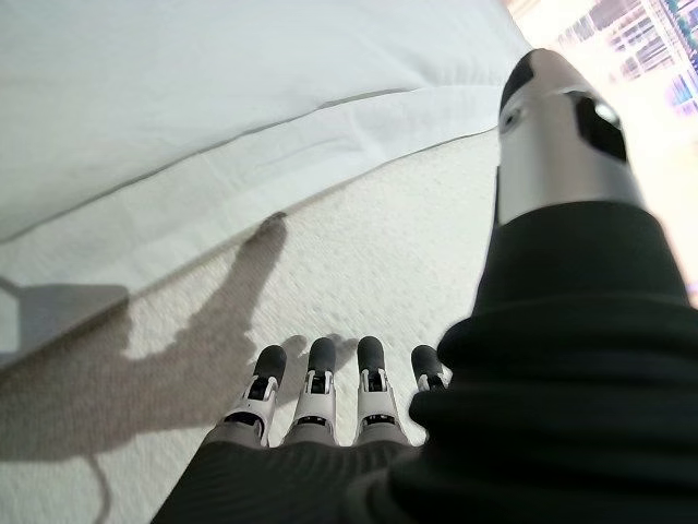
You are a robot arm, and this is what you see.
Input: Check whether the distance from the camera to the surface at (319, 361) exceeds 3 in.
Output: Yes.
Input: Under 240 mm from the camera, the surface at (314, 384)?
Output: Yes.
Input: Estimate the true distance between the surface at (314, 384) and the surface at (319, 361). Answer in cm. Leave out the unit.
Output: 1
